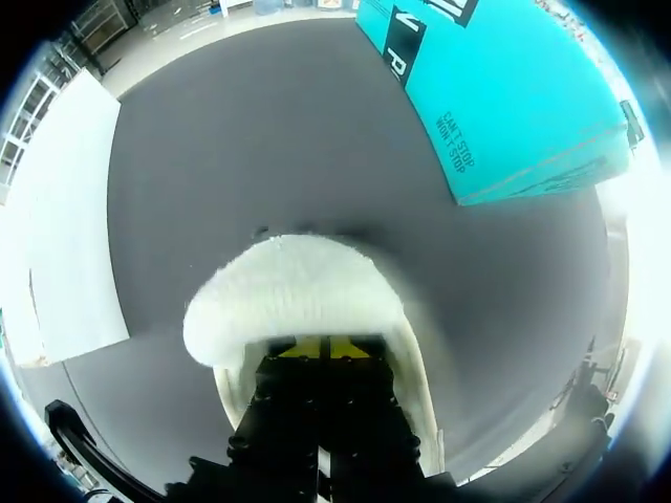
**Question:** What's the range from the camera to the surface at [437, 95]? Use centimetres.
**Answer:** 12.4 cm.

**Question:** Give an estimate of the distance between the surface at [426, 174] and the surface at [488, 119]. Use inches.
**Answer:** 2.8 in.

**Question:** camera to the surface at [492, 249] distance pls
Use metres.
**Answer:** 0.158 m.

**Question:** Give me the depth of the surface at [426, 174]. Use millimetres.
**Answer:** 156 mm.

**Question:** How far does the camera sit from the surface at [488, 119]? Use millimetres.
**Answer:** 91 mm.

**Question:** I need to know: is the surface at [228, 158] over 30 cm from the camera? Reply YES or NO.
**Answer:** NO.

